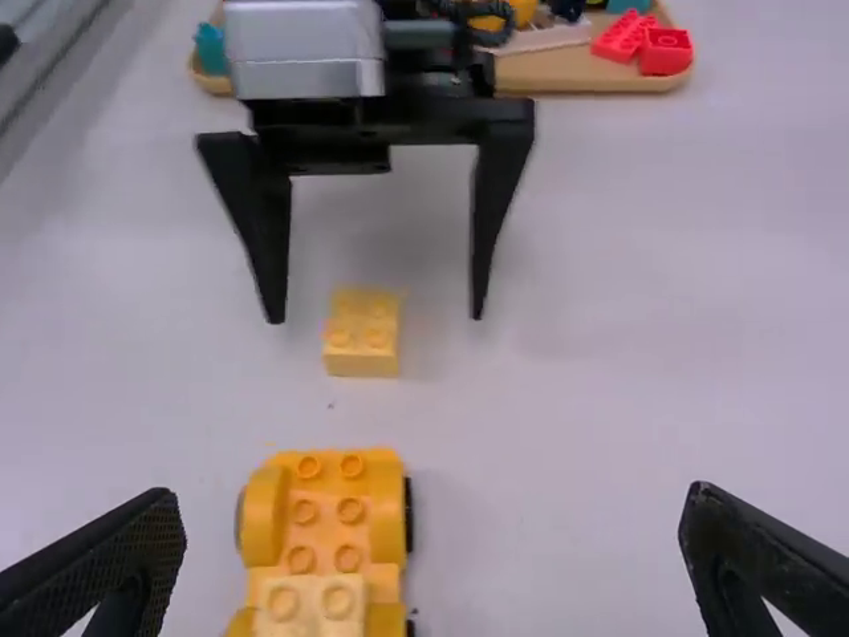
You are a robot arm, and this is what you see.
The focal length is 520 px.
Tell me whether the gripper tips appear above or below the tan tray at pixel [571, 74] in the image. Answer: below
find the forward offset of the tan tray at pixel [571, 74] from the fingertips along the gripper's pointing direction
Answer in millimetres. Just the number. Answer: 363
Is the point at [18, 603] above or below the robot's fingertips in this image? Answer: below
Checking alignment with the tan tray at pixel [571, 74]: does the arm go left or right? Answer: right
